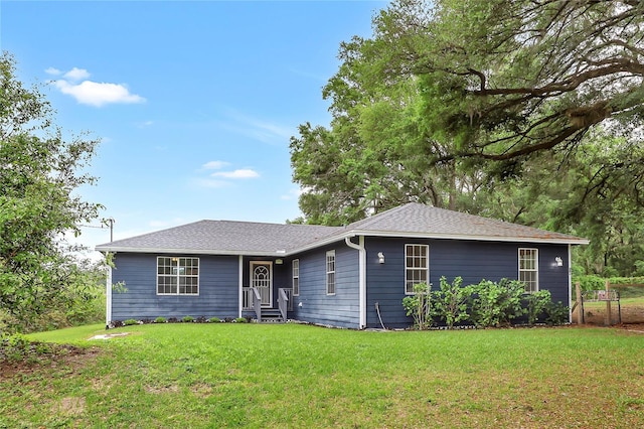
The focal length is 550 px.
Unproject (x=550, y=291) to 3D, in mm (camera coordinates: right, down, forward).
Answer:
(6520, 2192, 15625)

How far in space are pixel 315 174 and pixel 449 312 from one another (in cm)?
1683

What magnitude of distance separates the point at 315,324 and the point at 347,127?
15242mm

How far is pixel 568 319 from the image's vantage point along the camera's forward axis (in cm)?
1557

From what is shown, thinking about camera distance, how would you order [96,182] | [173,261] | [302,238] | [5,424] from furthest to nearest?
[302,238]
[173,261]
[96,182]
[5,424]

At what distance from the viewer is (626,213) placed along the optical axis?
647 inches

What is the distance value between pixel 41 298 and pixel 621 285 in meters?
25.4

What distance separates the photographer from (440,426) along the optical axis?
6098 mm

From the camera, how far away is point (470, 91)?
11133 millimetres

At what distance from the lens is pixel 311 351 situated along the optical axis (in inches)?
364

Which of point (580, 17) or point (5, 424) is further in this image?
point (580, 17)

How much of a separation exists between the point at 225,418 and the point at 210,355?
2.55m

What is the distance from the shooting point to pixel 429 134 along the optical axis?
39.7 ft

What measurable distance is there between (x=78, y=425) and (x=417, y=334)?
751 centimetres

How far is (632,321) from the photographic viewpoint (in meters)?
15.8

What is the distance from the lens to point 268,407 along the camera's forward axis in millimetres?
6594

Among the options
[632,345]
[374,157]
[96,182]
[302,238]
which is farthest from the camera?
[374,157]

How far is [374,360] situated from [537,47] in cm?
723

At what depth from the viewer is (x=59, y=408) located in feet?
21.9

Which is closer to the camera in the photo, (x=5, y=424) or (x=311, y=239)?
(x=5, y=424)

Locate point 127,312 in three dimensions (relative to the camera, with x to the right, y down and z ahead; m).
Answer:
(-6.28, 3.17, 17.70)

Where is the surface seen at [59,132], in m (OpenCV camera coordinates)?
(-5.05, -1.58, 10.58)
